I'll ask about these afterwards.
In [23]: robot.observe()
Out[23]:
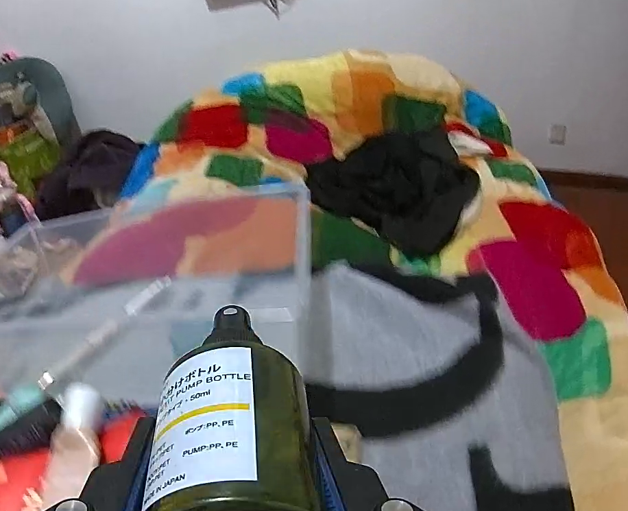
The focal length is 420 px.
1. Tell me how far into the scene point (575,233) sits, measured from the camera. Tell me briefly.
Point (575,233) appears at a camera distance of 21.9 inches.
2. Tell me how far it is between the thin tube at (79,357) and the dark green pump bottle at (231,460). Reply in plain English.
Straight-line distance, the thin tube at (79,357) to the dark green pump bottle at (231,460): 6.6 inches.
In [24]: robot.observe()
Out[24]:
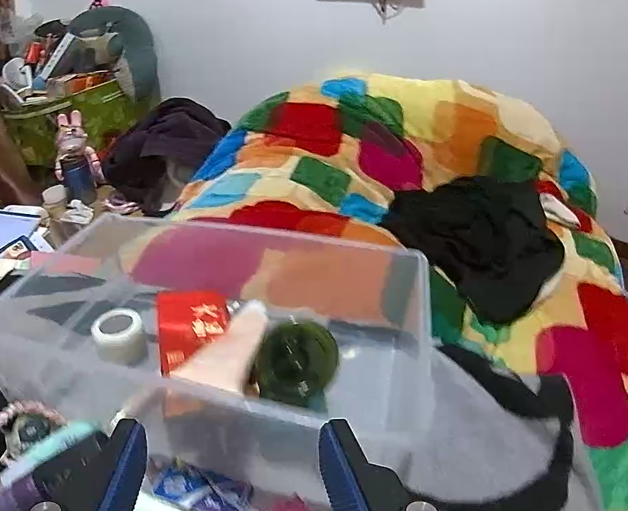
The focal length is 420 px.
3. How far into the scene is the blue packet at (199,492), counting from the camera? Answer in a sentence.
The blue packet at (199,492) has a depth from the camera of 7.3 inches.
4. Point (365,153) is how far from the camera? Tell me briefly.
The camera depth at point (365,153) is 31.6 inches.
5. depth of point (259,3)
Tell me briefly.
The z-distance from the camera to point (259,3) is 59.9 inches.
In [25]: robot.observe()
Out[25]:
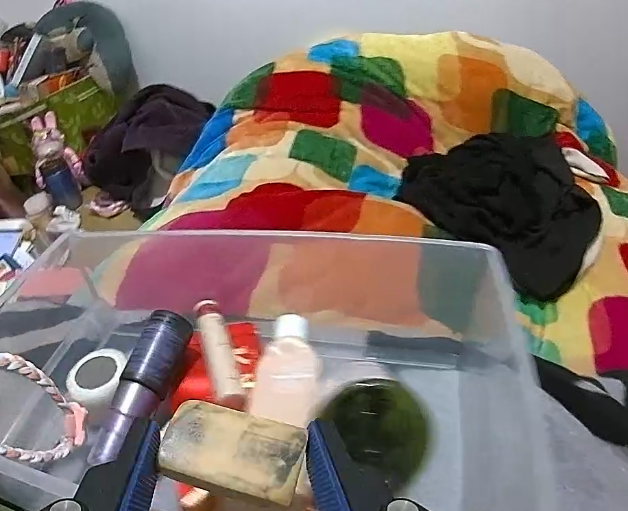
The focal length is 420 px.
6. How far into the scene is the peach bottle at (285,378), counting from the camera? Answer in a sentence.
In this image, the depth of the peach bottle at (285,378) is roughly 7.5 inches.
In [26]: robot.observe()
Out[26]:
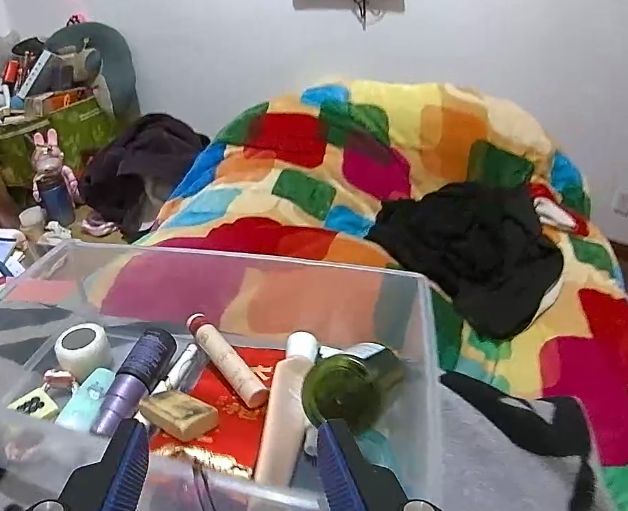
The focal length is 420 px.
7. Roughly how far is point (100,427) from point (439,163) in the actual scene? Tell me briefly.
The 3D distance between point (100,427) and point (439,163) comes to 29.7 inches.
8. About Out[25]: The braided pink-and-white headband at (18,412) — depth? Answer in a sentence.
The distance between the lens and the braided pink-and-white headband at (18,412) is 7.2 inches.
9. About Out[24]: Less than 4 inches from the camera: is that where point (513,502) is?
No.
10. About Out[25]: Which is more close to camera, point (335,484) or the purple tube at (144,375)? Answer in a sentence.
Out of point (335,484) and the purple tube at (144,375), closest to the camera is point (335,484).
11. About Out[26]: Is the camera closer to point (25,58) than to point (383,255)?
No.
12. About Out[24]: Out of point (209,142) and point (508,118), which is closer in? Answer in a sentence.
For point (209,142) versus point (508,118), closer to the camera is point (508,118).
